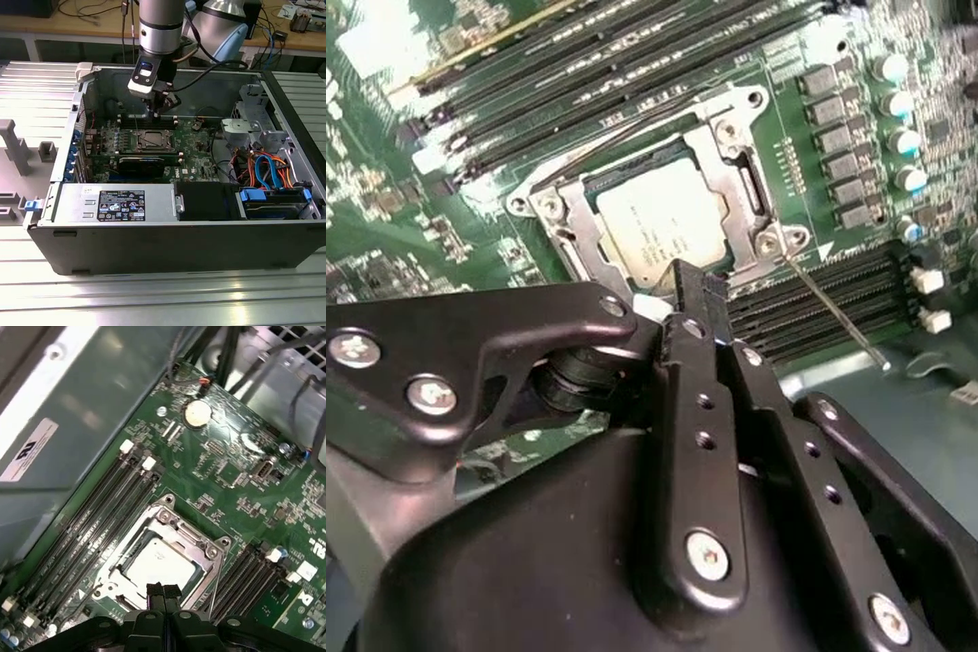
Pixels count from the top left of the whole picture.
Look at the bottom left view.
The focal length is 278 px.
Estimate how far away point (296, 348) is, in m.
0.220
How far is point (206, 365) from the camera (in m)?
0.233
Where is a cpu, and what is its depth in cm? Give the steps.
Position in the image: (156, 562)
Edge pixels: (141, 594), (176, 553)
Apparent size = sqrt((176 - 141)^2 + (594 - 553)^2) = 54 px
Physical size ≈ 4.2 cm
Depth = focal length * physical size / apparent size = 278 * 4.2 / 54 = 21.6 cm
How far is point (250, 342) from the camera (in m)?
0.234
